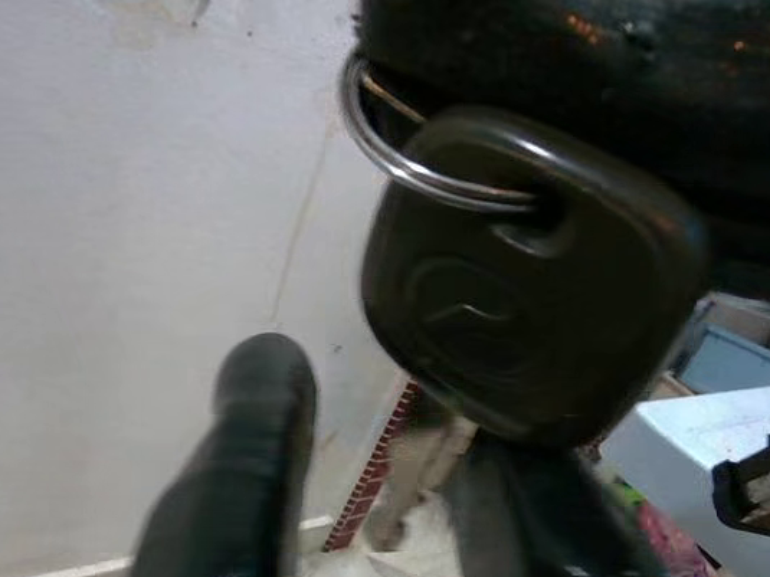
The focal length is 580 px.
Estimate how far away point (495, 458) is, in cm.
7.3
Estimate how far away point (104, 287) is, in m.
0.642
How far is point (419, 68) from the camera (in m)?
0.060
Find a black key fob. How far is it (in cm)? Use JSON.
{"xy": [537, 320], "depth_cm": 6.3}
